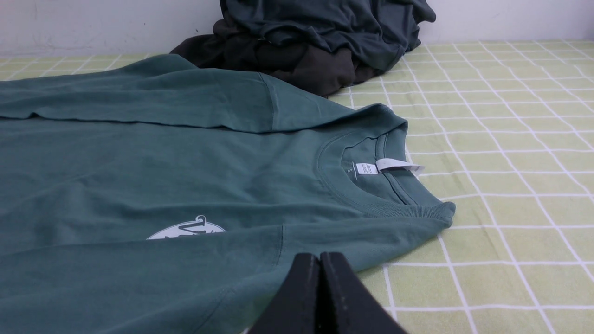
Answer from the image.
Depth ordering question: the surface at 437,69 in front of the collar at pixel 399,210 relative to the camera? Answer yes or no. No
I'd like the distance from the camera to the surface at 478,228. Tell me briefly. 34.8 cm.
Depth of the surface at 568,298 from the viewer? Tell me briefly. Somewhere near 28.9 cm.
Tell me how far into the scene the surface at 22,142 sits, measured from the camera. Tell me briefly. Somewhere near 49.3 cm.
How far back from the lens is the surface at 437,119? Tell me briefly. About 50.0 cm from the camera.
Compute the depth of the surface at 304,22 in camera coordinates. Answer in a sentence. The surface at 304,22 sits about 53.9 cm away.
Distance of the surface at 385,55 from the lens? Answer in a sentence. Its depth is about 56.6 cm.
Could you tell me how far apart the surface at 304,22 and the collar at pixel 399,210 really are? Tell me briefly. Around 29.9 cm, point to point.
